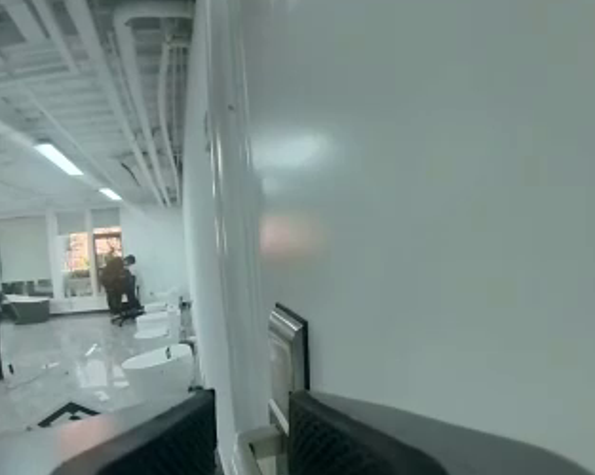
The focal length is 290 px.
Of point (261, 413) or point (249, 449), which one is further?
point (261, 413)

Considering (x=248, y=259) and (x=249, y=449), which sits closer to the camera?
(x=249, y=449)

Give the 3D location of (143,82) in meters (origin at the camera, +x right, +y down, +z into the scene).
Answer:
(-1.027, -1.097, 1.698)

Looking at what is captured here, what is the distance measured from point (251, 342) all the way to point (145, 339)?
11.785 feet

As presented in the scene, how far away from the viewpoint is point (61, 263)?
3508 millimetres

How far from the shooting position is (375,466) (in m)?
0.063

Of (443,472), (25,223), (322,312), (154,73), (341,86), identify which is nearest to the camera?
(443,472)

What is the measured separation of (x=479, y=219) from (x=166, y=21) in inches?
61.10

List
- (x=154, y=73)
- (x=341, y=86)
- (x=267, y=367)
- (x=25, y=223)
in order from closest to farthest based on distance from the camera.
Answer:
(x=341, y=86)
(x=267, y=367)
(x=154, y=73)
(x=25, y=223)

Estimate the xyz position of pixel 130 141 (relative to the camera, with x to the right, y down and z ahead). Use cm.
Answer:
(-148.0, -89.4, 227.7)

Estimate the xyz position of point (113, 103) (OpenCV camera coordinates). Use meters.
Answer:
(-1.208, -0.932, 1.616)

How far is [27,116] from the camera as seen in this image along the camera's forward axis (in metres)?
1.764

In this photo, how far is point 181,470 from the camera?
0.073m

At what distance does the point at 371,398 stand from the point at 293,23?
258 mm

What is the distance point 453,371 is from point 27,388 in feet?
12.392

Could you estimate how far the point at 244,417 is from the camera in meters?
0.393

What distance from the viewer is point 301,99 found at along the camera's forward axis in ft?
0.659

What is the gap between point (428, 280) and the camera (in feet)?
0.360

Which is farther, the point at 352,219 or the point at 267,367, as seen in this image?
the point at 267,367

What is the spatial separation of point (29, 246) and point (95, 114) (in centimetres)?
310.3

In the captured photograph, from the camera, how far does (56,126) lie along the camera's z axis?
75.17 inches

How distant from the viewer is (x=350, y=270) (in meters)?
0.162

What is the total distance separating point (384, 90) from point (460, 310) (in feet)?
0.314
